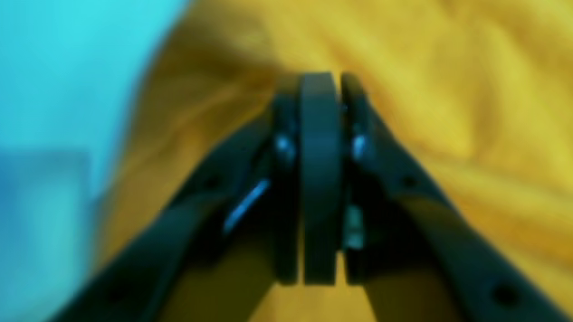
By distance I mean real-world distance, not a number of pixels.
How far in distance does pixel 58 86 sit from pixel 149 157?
3.6 centimetres

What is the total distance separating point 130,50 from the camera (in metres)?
0.157

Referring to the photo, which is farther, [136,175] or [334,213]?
[136,175]

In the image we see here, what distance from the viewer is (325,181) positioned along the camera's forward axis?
96 millimetres

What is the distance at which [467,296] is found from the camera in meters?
0.062

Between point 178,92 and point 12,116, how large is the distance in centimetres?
5.1

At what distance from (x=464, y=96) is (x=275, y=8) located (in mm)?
74

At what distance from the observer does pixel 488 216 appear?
170 mm

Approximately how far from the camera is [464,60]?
0.173 metres

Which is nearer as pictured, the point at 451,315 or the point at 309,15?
the point at 451,315

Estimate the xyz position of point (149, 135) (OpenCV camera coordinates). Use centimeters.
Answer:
(-4.3, -0.8, 16.0)

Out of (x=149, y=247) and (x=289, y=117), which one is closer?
(x=149, y=247)

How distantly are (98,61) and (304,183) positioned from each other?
94mm

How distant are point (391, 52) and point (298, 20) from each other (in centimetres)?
3.5

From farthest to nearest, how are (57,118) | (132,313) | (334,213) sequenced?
(57,118) → (334,213) → (132,313)

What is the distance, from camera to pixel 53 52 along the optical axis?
0.513ft

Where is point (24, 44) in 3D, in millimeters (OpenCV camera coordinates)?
(-81, -37, 156)

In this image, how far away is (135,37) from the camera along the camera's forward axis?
0.517 feet

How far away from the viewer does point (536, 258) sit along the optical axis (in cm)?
17.3

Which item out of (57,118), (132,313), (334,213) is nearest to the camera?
(132,313)

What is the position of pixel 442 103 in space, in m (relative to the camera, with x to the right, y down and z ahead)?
(0.056, -0.021, 0.172)

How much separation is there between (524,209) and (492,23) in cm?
6.8

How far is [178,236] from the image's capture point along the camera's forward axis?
7.4 centimetres
